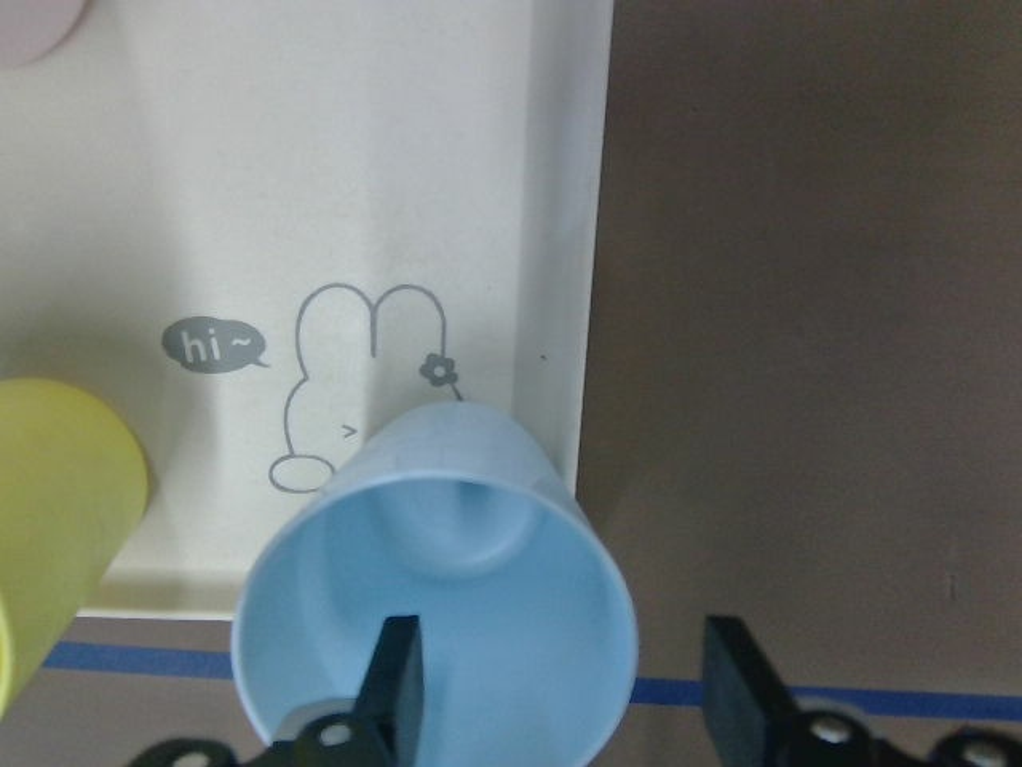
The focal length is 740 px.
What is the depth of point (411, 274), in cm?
20.5
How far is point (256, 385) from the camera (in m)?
0.212
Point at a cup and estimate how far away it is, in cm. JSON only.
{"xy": [449, 526], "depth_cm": 22.5}
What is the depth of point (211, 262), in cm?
20.2
